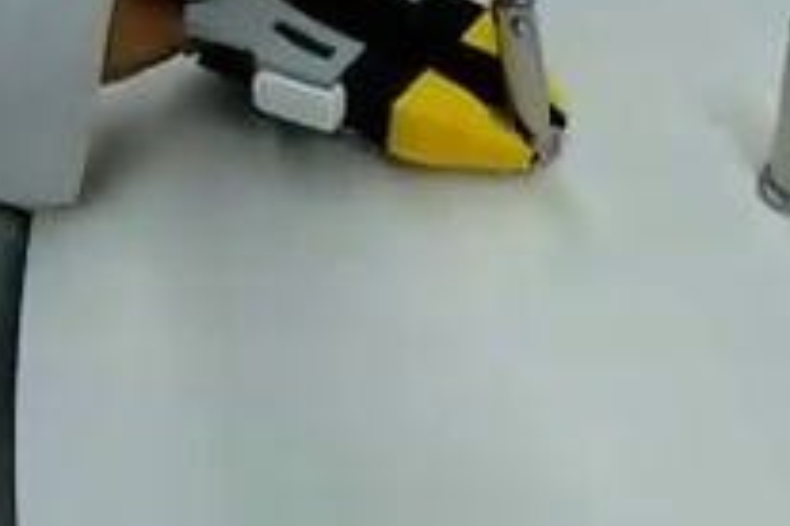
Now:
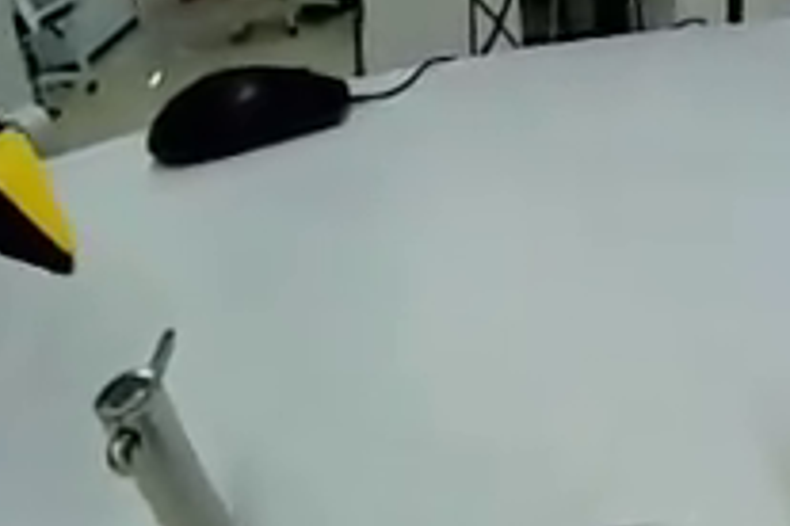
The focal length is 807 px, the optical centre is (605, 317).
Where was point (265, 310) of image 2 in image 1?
hidden
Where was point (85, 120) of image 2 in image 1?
out of view
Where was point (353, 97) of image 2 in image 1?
out of view
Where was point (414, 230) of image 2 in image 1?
out of view
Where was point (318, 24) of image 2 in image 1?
out of view
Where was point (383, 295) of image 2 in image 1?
out of view
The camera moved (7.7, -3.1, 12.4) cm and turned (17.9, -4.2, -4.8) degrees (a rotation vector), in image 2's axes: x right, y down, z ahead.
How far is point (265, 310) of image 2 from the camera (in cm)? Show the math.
Same point in image 1: hidden, so can't triangulate
Depth by eye ≈ 25.6 cm
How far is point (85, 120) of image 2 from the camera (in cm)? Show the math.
Same point in image 1: out of view, so can't triangulate
Depth by eye ≈ 269.9 cm
